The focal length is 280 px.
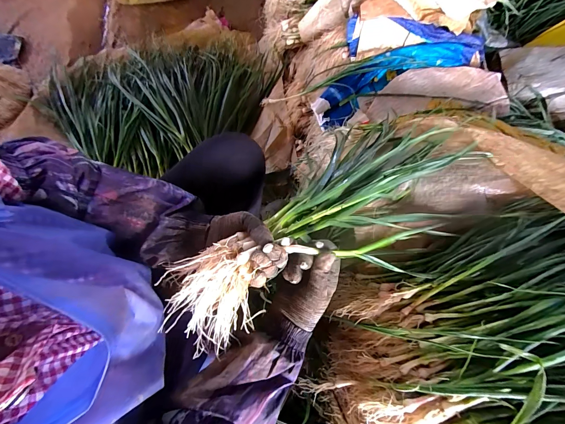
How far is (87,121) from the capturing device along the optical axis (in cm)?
94.0

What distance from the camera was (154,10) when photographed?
1.246 metres

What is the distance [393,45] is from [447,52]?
168 mm

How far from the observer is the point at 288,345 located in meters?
0.347

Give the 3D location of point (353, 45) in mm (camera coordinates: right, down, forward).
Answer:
(194, -456, 770)

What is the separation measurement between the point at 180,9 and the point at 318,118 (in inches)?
37.83

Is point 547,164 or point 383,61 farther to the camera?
point 383,61

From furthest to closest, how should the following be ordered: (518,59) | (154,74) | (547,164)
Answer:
(518,59) > (154,74) > (547,164)

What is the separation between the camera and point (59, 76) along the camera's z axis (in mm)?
956

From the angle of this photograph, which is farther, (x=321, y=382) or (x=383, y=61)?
(x=383, y=61)

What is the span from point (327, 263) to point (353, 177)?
0.528 feet

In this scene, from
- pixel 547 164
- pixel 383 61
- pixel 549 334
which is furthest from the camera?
pixel 383 61

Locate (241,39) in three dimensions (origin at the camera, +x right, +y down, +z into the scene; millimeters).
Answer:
(-159, -664, 1081)

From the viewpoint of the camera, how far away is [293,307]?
35.5 cm

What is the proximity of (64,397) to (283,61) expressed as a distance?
41.82 inches

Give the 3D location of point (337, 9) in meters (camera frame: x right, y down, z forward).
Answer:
(0.147, -0.546, 0.758)

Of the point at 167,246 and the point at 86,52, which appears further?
the point at 86,52

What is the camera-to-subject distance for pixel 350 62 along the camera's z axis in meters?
0.784

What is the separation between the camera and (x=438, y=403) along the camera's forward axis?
394 mm

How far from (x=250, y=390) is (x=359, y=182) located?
319 mm

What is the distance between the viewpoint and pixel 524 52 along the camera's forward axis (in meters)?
1.004

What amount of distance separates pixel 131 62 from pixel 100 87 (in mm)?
147

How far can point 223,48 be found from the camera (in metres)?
1.061
